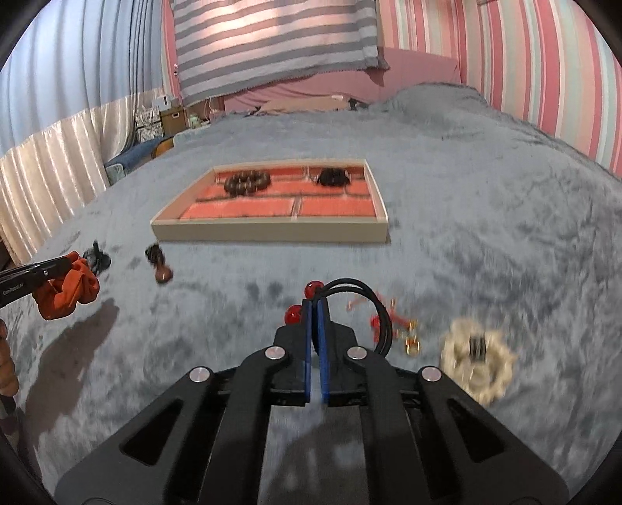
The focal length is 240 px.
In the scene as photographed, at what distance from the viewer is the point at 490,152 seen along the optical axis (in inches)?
17.74

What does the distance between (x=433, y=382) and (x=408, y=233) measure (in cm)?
26.1

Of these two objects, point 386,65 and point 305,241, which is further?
point 386,65

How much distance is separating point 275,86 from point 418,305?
6.478ft

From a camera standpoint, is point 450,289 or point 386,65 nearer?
point 450,289

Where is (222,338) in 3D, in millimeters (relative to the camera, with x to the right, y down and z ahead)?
(-78, 80, 192)

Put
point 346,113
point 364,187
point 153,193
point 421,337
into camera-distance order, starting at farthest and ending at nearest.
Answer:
point 346,113 > point 153,193 > point 364,187 > point 421,337

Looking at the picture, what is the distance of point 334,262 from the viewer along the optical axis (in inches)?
10.51

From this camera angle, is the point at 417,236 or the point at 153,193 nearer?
the point at 417,236

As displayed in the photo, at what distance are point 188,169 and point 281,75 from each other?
1.451m

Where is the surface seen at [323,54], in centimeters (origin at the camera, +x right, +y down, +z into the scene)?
(9.5, -147.7, 140.2)

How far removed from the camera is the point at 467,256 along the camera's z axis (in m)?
0.249

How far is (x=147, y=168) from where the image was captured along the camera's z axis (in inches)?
29.49

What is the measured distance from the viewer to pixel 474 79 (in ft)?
3.833

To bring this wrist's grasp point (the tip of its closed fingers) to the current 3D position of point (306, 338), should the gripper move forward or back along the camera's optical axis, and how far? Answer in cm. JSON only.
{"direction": "back", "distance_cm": 3.8}

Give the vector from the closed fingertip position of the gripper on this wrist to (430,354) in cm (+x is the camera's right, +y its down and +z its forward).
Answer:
(10.0, 5.5, 4.2)

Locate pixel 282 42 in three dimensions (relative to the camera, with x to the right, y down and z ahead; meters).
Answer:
(-0.221, -1.596, 1.354)

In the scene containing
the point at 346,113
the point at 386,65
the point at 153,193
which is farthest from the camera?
the point at 386,65

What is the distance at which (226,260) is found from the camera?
0.276 metres

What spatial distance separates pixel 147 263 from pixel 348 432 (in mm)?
317

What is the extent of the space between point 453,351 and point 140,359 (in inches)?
10.64

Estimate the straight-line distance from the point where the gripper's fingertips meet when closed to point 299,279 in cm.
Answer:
12.1

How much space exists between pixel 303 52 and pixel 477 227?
73.64 inches

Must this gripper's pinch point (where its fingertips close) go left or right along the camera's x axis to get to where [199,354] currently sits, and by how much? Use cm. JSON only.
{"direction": "left", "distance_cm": 9.8}

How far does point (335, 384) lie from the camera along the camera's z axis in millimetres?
68

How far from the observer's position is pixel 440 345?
17.6 centimetres

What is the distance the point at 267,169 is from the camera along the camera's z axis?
1.578 feet
